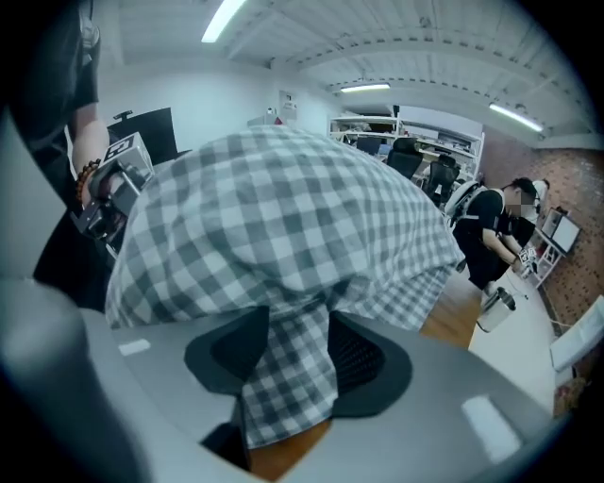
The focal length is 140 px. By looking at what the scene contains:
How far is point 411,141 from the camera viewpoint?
1.061 meters

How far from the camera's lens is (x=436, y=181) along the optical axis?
5.642ft

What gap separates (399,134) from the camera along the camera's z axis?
7.855 feet

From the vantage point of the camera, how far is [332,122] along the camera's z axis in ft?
10.712
